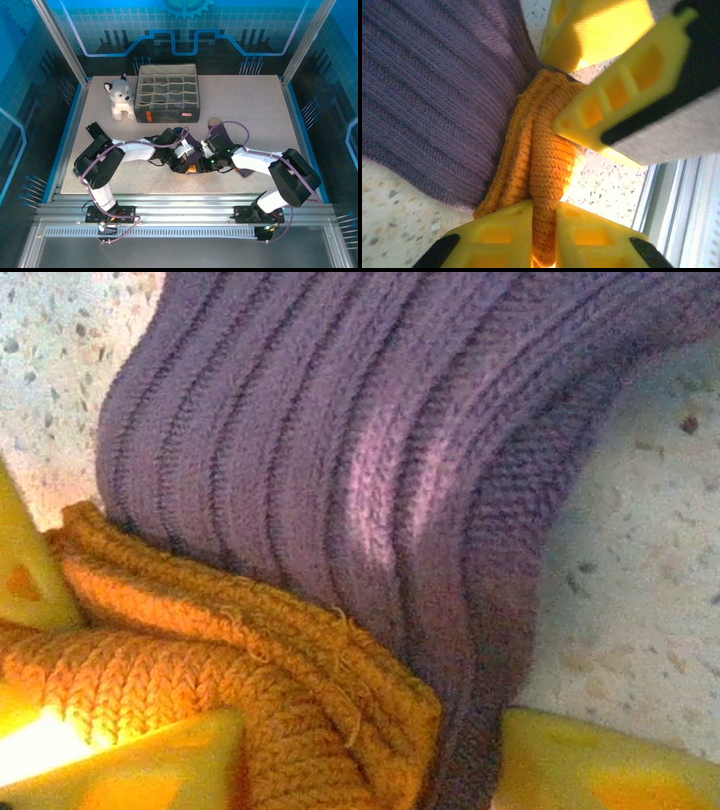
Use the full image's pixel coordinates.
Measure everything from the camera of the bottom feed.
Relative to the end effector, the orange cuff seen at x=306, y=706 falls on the left.
